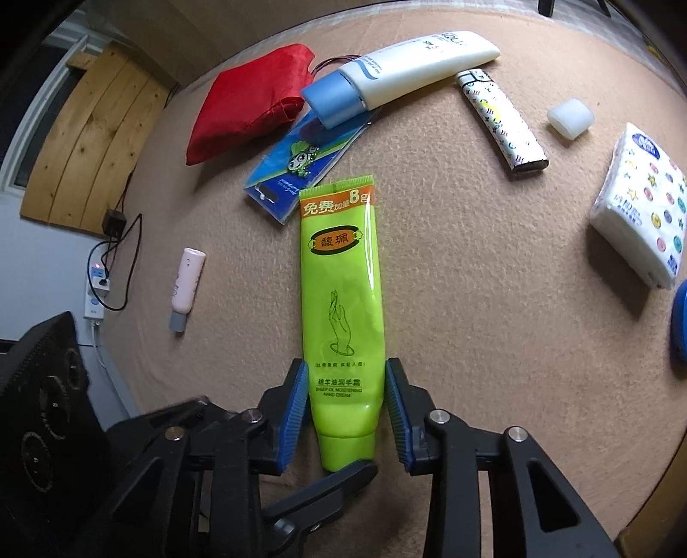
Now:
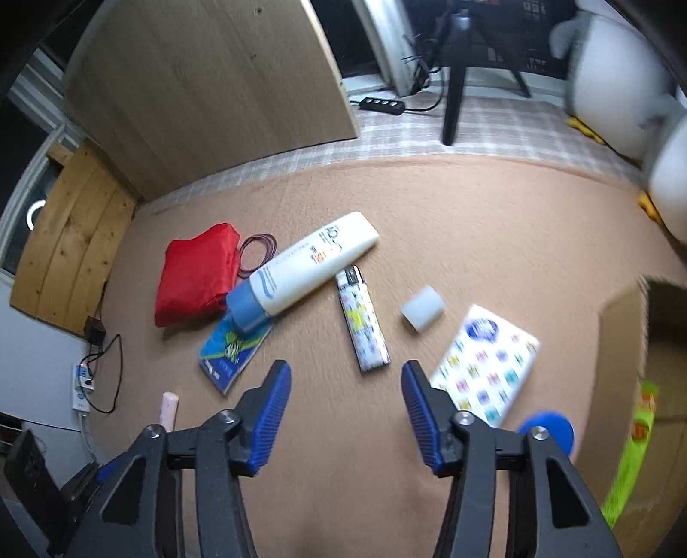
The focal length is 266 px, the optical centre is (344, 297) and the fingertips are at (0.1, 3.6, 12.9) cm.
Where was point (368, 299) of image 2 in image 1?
[504, 97]
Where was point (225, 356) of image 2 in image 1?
[288, 171]
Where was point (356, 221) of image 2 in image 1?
[473, 35]
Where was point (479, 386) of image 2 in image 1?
[662, 201]
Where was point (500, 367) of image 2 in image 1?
[672, 189]
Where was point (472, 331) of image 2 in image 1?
[638, 142]
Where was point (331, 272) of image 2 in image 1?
[451, 69]
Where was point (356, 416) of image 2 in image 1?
[506, 240]
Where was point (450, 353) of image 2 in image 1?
[624, 157]
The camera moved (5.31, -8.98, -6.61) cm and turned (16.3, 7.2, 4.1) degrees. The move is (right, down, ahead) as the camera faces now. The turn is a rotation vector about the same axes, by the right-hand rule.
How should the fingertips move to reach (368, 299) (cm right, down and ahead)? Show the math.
In image 1: (504, 97)
Lens distortion: too large to triangulate
Depth ≈ 20.6 cm
Right of the camera = (x - centre x) * depth / focal length = (368 - 344) * 20.6 / 266 = 1.9 cm
Down from the camera = (y - centre y) * depth / focal length = (299 - 297) * 20.6 / 266 = 0.2 cm
Offset = (right, down, depth) - fingertips = (1.9, 0.2, 20.6) - (0.1, 3.6, 12.9) = (1.8, -3.4, 7.7) cm
Between the fingers? no
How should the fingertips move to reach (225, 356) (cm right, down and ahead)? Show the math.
In image 1: (288, 171)
Lens distortion: too large to triangulate
Depth ≈ 23.5 cm
Right of the camera ≈ -11.6 cm
Down from the camera ≈ 5.6 cm
Offset = (right, down, depth) - fingertips = (-11.6, 5.6, 23.5) - (0.1, 3.6, 12.9) = (-11.7, 2.0, 10.6) cm
Between the fingers? no
